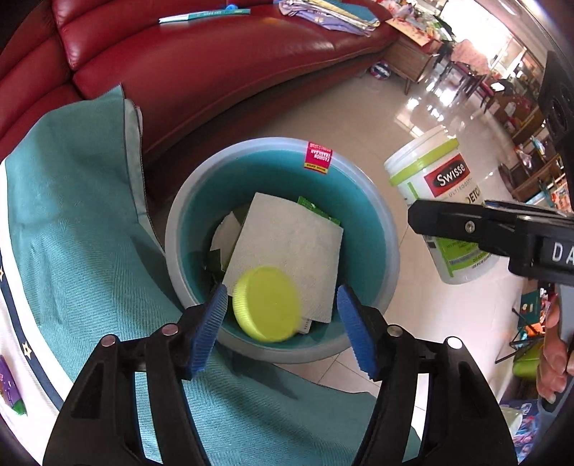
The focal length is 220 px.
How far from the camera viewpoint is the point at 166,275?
0.611 ft

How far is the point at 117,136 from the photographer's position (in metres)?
0.246

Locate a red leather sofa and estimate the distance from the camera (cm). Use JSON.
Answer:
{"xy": [215, 64], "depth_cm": 33.8}

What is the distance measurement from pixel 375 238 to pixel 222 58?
17.90 inches

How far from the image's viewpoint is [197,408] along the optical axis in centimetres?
8.8

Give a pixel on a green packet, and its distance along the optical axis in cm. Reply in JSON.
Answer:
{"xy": [316, 210], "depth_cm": 29.4}

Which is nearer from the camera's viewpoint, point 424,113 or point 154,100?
point 154,100

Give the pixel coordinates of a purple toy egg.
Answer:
(11, 390)

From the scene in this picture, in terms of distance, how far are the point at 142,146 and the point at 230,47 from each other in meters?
0.310

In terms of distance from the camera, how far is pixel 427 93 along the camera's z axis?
4.800 ft

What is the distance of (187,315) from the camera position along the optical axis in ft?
0.277

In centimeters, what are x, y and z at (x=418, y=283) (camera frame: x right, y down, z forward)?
(50.5, 18.5, 68.6)

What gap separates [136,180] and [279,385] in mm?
337

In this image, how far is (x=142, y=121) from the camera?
0.888 ft

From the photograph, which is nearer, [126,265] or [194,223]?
[126,265]

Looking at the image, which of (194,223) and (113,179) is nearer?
(194,223)

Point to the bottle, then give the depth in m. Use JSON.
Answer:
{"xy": [434, 168], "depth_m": 0.090}

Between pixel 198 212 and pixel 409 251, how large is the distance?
2.491ft

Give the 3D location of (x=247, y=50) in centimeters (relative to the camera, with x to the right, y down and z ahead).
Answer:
(-7.9, -42.5, 37.8)

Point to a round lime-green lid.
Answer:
(265, 303)

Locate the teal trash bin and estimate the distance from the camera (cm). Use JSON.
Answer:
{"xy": [390, 244], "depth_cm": 21.5}

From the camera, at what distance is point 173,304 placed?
152 millimetres

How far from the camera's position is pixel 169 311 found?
136mm
